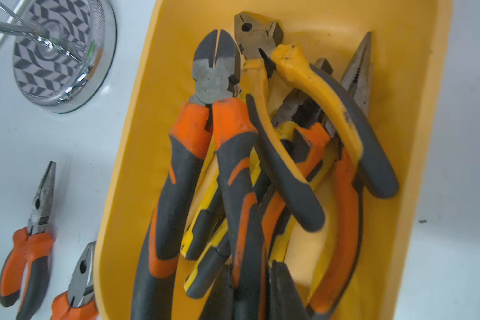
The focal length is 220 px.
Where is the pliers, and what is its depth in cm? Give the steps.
Position in the image: (33, 242)
Edge pixels: (12, 236), (51, 247)
Span in pixels = √((51 − 12)² + (247 − 236)²) = 41 px
Physical span ≈ 4.6 cm
Depth = focal length × physical span / span in pixels = 220 × 4.6 / 41 = 24.7 cm
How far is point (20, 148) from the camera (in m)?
0.290
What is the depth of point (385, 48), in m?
0.139
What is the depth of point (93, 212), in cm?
24.0
